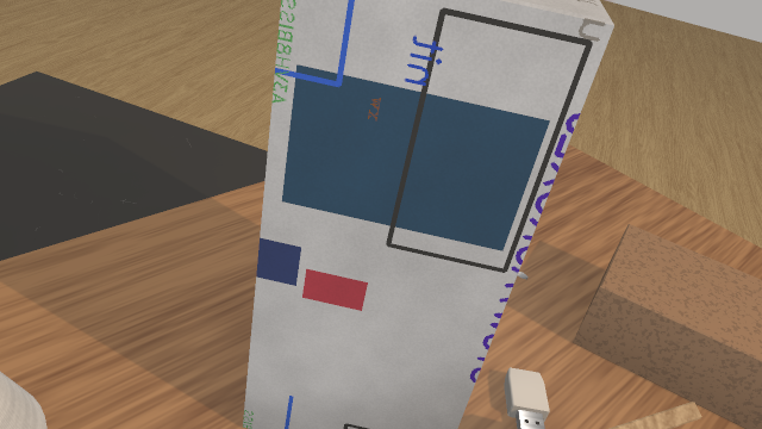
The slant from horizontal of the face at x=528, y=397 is 0 deg.
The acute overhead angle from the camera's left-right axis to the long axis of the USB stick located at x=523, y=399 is 86 deg.
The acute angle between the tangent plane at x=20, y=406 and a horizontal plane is 67 deg.
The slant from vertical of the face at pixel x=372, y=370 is 0 deg.
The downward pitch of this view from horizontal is 34 deg.
